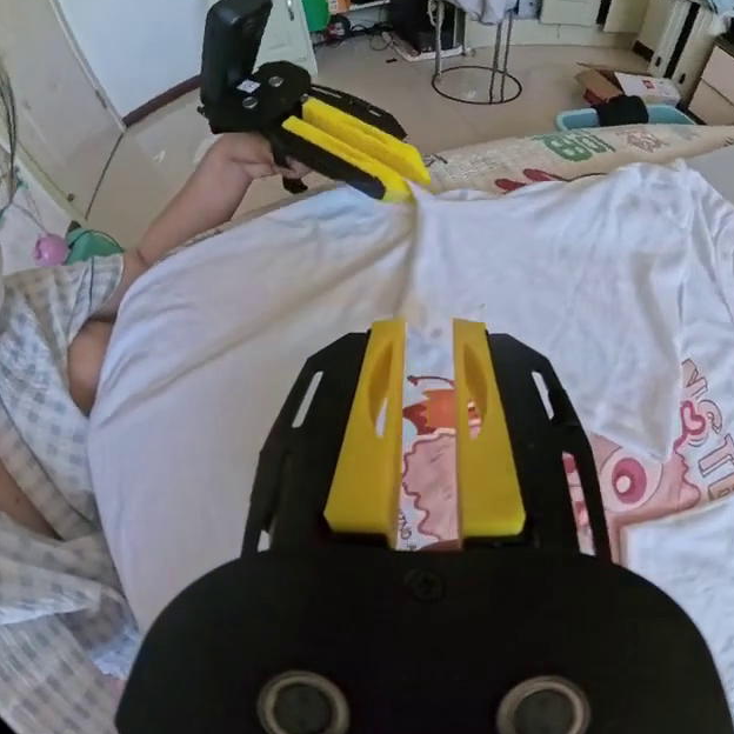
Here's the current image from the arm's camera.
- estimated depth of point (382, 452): 76mm
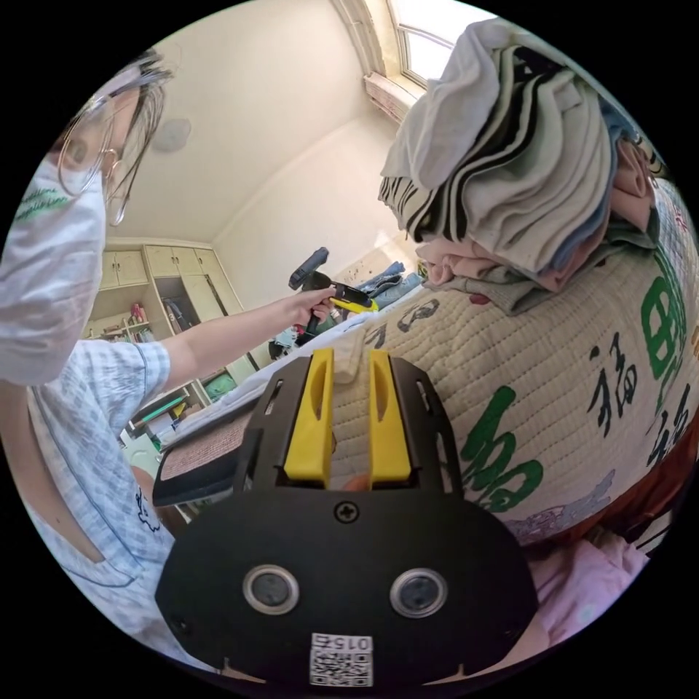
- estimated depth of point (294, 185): 2386mm
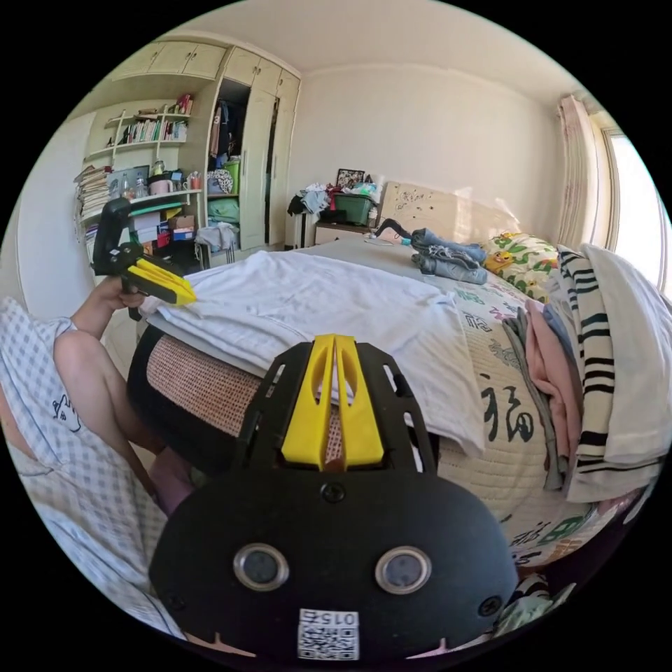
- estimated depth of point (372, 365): 95mm
